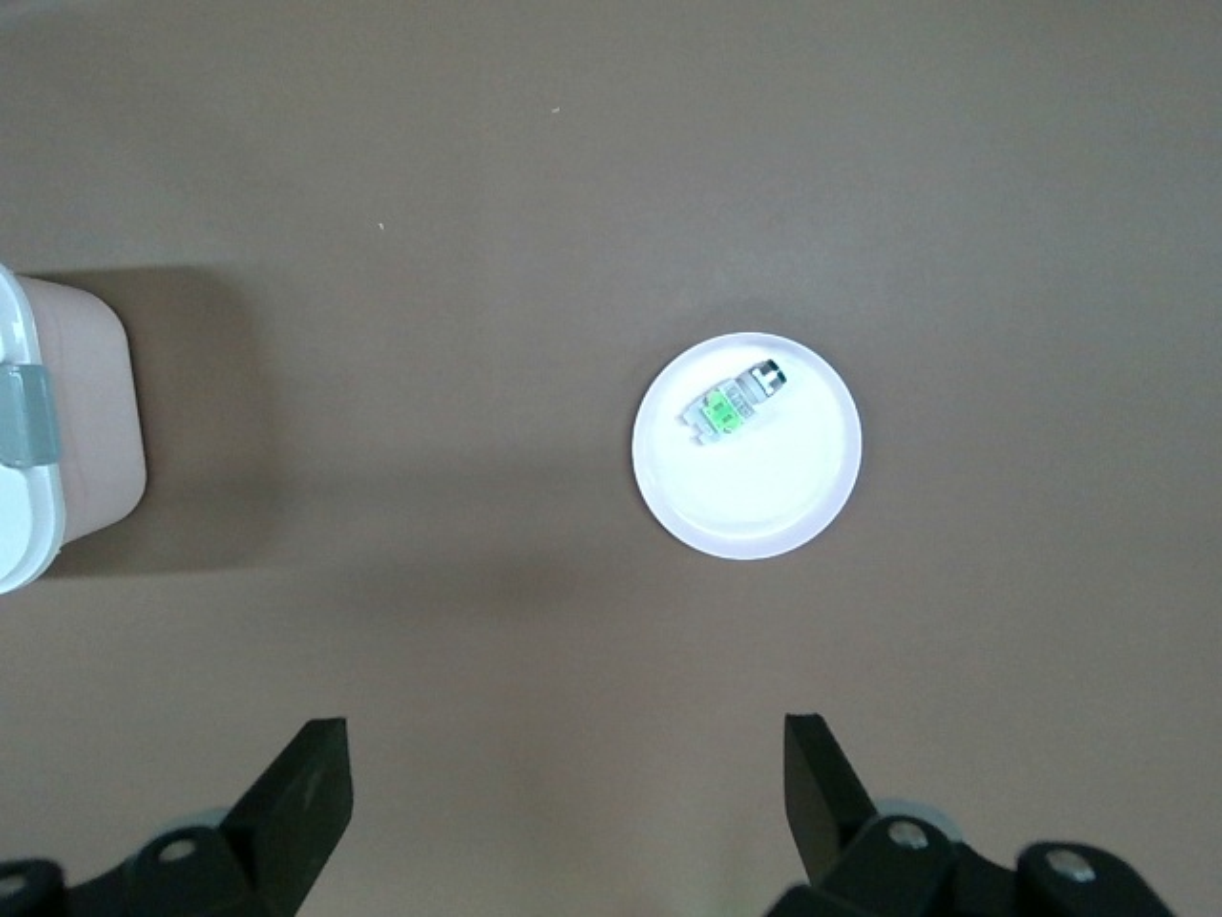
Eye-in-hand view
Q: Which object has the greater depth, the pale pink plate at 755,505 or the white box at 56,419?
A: the pale pink plate
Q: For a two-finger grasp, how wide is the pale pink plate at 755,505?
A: 0.184 meters
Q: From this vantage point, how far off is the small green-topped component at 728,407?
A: 0.579 meters
